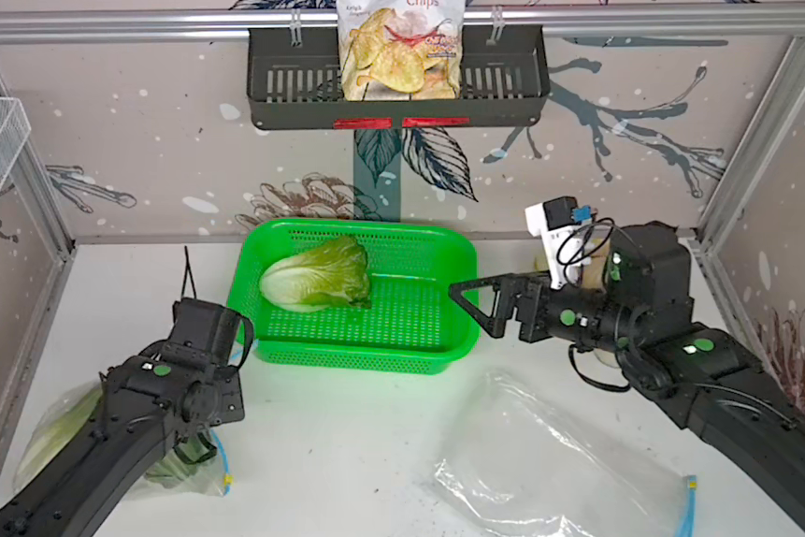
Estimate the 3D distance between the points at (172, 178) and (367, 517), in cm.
67.2
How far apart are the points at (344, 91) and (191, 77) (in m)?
0.279
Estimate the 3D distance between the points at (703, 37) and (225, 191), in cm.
80.7
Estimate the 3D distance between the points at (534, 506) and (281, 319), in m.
0.482
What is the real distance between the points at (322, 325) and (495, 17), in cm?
52.3
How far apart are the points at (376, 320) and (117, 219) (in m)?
0.523
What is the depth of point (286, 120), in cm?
94.1
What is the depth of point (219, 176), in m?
1.197
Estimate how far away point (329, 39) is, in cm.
92.2
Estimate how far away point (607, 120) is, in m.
1.134
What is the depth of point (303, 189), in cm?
122.3
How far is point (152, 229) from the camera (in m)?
1.263
